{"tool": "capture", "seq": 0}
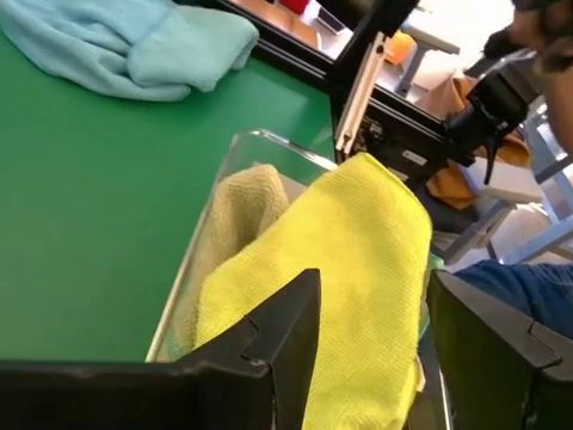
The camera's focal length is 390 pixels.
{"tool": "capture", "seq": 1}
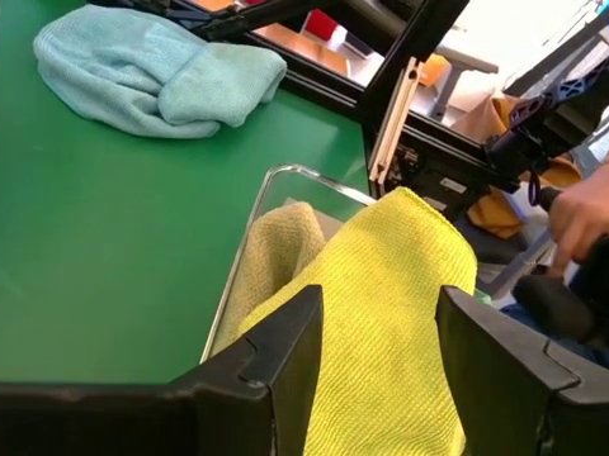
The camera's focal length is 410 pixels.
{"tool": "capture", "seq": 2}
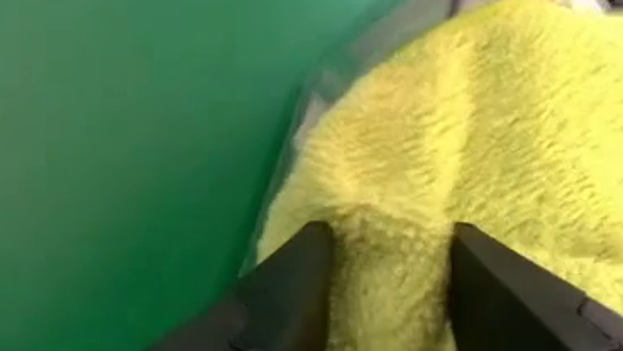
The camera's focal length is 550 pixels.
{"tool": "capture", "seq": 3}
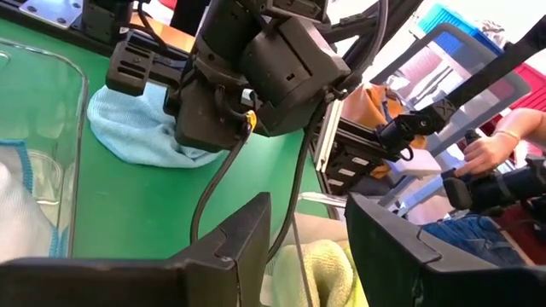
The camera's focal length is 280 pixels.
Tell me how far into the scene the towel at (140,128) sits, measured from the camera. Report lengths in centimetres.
30.3 cm

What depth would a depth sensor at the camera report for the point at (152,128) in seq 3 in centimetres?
31.0 cm

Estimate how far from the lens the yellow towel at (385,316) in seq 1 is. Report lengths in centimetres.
17.2 cm

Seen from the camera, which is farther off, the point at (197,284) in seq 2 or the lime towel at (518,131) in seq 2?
the point at (197,284) in seq 2

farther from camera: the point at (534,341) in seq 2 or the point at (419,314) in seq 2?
the point at (419,314) in seq 2

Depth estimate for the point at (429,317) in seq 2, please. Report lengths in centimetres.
9.9 cm

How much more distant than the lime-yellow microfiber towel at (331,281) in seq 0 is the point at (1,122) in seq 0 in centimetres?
12.1 cm

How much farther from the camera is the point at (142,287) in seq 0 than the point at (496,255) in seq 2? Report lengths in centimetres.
18.2 cm

